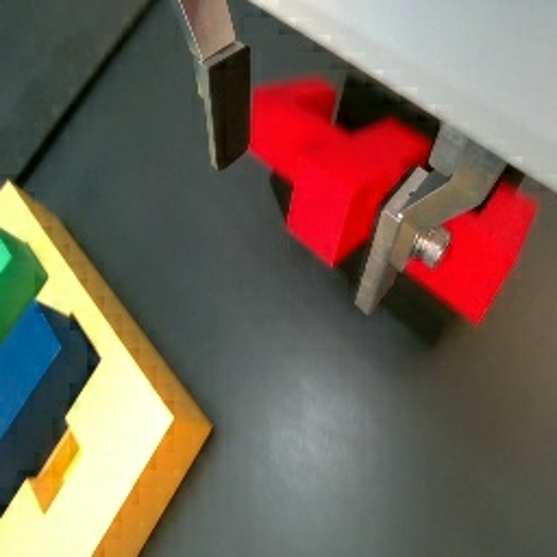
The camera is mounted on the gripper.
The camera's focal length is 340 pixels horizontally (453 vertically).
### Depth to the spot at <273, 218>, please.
It's about 26.5 centimetres away.

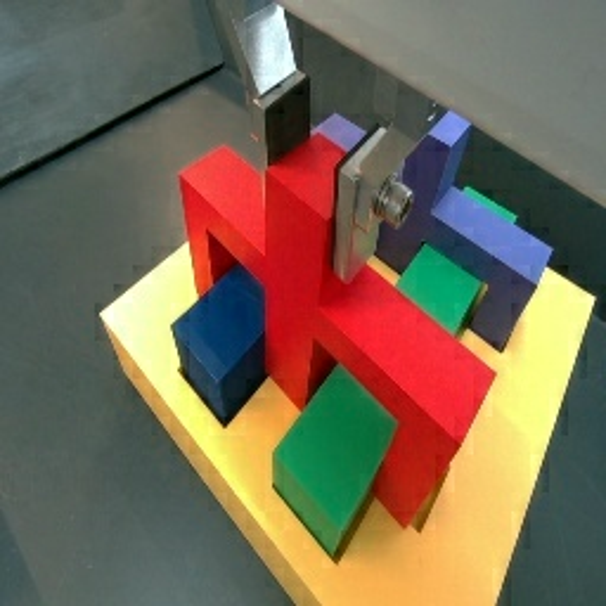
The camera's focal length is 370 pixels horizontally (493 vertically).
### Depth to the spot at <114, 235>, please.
It's about 33.2 centimetres away.

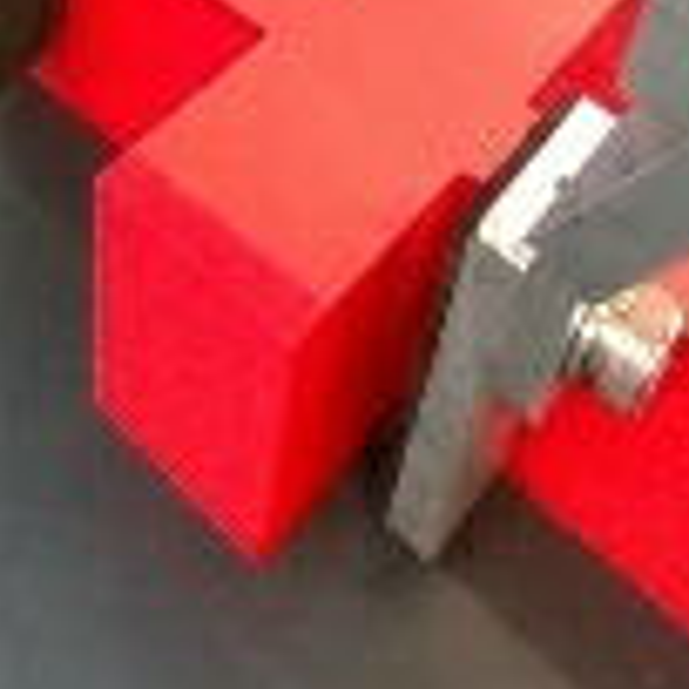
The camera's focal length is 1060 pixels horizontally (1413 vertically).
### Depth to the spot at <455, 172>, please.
It's about 13.4 centimetres away.

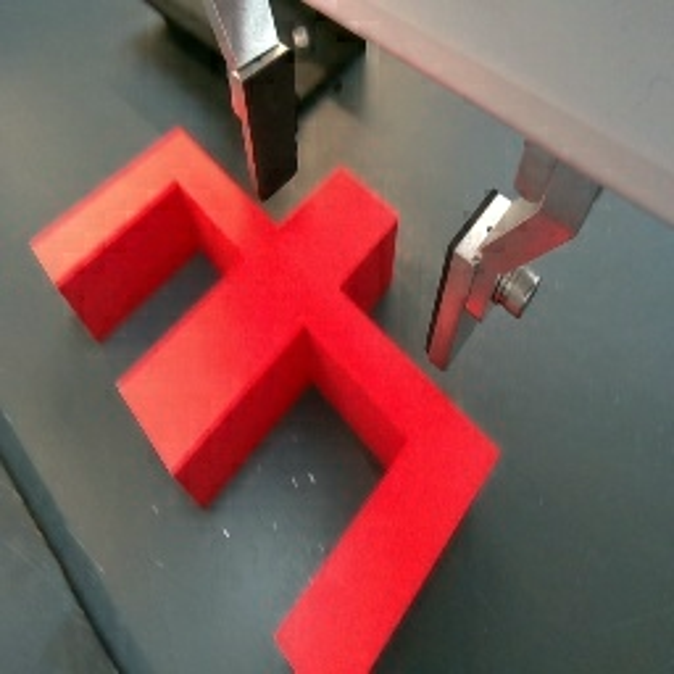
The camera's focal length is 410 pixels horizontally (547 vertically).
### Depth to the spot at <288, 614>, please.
It's about 12.6 centimetres away.

